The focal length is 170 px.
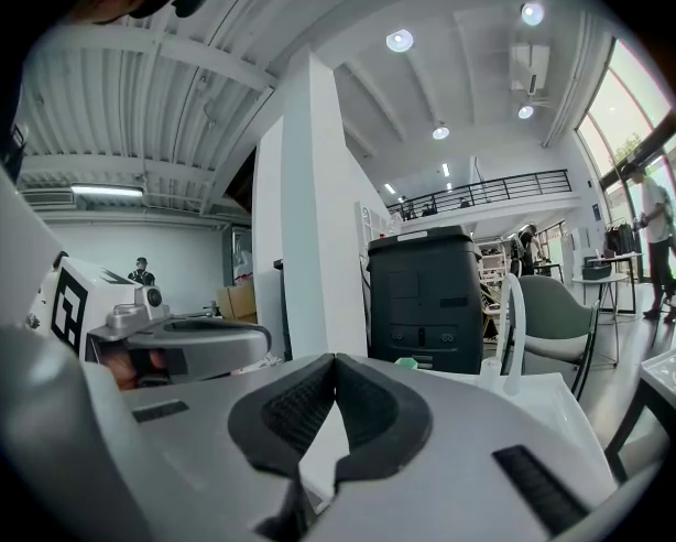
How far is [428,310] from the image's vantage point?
667mm

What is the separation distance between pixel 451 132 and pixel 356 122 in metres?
2.91

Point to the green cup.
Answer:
[406,364]

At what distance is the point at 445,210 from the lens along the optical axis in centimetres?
453.6

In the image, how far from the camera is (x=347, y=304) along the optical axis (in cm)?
58.8

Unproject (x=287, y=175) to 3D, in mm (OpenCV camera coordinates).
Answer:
(-203, -389, 607)

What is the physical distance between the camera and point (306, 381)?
76 mm

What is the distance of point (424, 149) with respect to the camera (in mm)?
4406

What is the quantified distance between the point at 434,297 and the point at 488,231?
5.91m

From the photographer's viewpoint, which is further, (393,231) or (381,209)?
(381,209)

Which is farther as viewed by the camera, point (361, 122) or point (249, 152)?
point (361, 122)

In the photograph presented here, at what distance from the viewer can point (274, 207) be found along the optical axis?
4.718 feet

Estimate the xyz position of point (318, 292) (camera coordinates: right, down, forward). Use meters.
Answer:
(-0.060, 0.067, 0.509)

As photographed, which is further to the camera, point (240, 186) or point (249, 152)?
point (240, 186)

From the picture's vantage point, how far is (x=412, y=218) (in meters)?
5.34

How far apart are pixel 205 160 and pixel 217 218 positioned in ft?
4.69

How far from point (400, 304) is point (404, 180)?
6.39m

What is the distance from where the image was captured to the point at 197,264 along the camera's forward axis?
2819 millimetres
